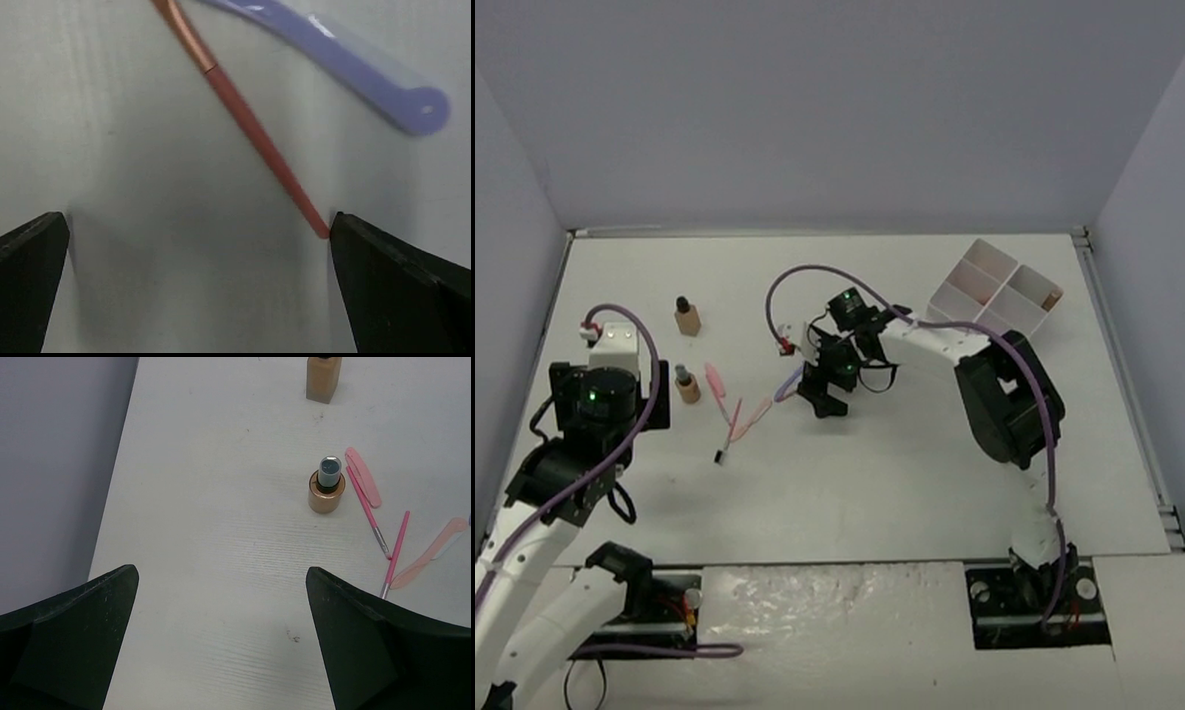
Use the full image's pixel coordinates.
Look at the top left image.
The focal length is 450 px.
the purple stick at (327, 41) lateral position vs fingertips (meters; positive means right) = 0.04
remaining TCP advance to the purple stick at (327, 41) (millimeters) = 34
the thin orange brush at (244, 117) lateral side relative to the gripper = right
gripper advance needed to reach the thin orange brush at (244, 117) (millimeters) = 19
